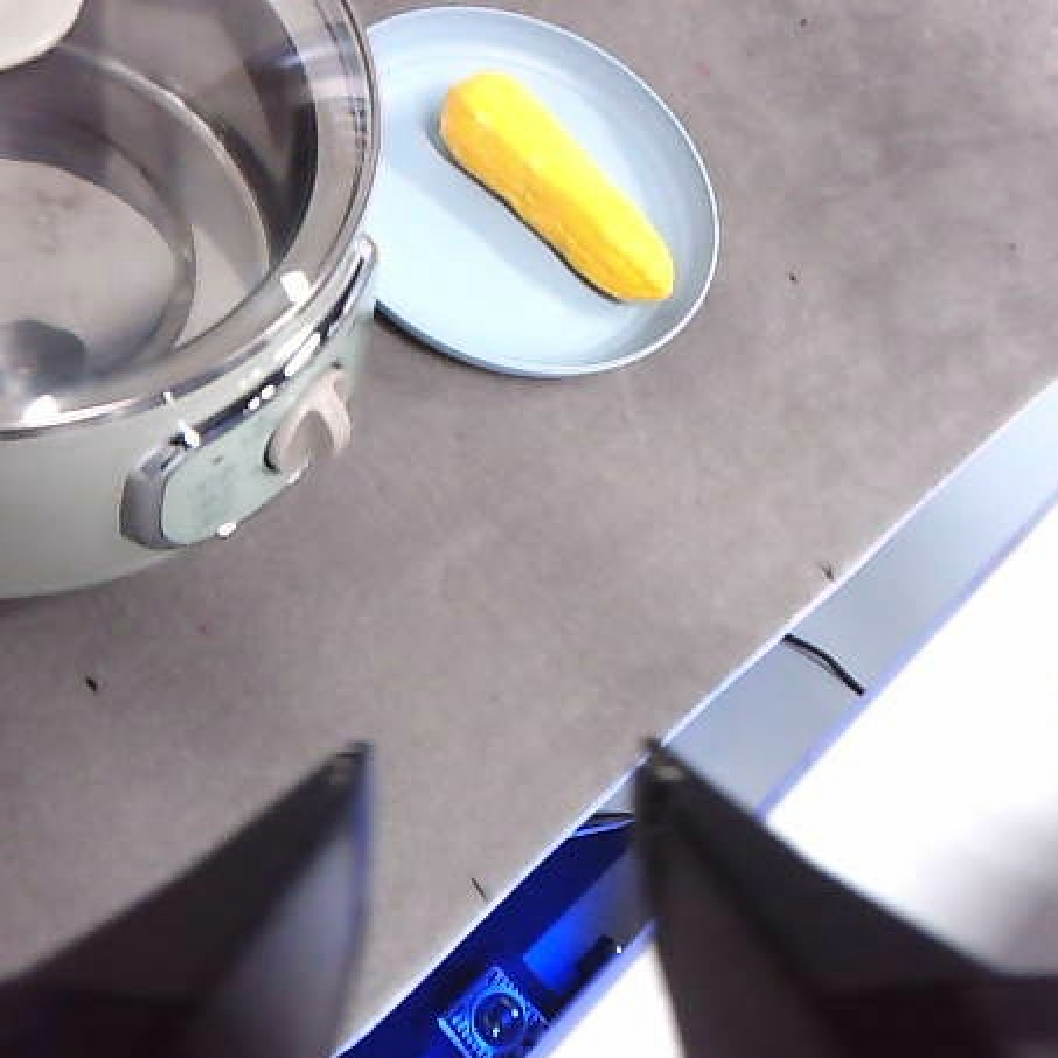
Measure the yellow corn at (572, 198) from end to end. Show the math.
Physical size ≈ 13.3 cm
Edges: (452, 89), (671, 289)
Apparent size = √((671 - 452)² + (289 - 89)²) = 297 px
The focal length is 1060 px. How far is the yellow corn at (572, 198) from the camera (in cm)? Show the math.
Distance from the camera = focal length × physical size / apparent size = 1060 × 13.3 / 297 = 47.5 cm
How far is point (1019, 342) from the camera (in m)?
0.561
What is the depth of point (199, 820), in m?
0.365
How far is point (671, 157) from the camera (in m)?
0.521
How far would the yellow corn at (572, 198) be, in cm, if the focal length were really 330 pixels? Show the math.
Distance from the camera = focal length × physical size / apparent size = 330 × 13.3 / 297 = 14.8 cm
